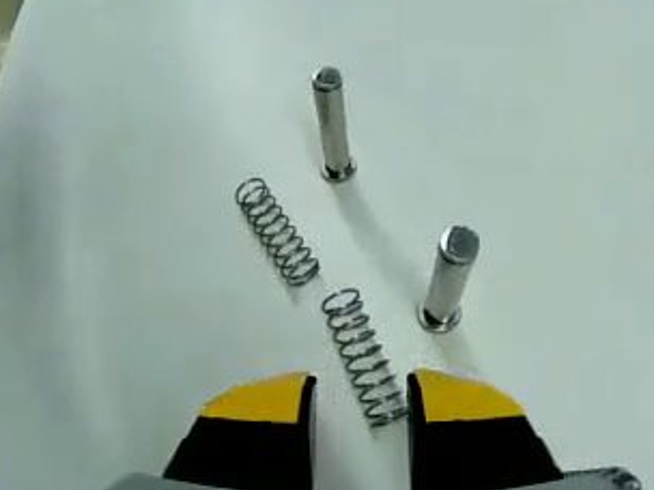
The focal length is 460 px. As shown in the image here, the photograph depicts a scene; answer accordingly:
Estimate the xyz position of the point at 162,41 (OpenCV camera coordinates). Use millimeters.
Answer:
(-123, -142, 291)

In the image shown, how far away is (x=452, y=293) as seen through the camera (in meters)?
0.14

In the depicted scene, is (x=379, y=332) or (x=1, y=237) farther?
(x=1, y=237)

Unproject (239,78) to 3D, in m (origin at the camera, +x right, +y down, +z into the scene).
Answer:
(-0.054, -0.099, 0.257)

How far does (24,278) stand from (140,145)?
10.1 cm

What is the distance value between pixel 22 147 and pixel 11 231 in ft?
0.23

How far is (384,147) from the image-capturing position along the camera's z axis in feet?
0.72

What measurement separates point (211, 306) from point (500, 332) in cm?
11.6

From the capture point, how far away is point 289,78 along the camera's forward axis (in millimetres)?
253

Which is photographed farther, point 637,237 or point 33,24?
point 33,24

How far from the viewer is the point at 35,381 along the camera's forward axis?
0.17 meters

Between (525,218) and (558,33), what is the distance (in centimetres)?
16.0

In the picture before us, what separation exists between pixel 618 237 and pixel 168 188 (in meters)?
0.22

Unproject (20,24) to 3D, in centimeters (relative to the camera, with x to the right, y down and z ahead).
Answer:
(-33.1, -21.0, 35.5)

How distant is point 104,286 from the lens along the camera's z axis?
0.20 metres

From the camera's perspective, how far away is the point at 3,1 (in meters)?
2.27

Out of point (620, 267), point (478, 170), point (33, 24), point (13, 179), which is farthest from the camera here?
point (33, 24)

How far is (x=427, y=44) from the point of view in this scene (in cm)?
25.7

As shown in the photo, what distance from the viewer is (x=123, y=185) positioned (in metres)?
0.22

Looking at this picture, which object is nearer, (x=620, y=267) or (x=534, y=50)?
(x=620, y=267)

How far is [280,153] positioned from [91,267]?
0.11m

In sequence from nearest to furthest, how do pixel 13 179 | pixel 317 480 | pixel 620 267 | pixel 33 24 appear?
pixel 317 480
pixel 620 267
pixel 13 179
pixel 33 24

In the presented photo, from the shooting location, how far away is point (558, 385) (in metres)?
0.15
